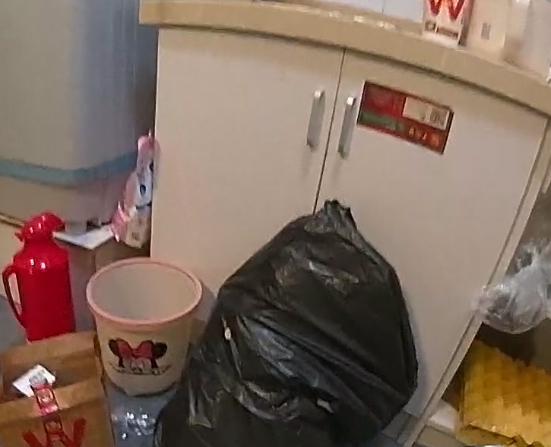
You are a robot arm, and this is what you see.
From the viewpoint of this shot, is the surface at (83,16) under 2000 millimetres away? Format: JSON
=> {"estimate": true}
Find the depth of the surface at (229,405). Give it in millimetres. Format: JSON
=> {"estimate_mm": 752}
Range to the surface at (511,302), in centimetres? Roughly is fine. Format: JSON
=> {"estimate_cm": 73}
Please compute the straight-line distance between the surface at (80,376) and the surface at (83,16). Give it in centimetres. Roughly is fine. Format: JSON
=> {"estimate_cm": 67}
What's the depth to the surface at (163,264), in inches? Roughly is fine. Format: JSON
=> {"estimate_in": 40}
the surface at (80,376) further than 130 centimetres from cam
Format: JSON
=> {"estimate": false}
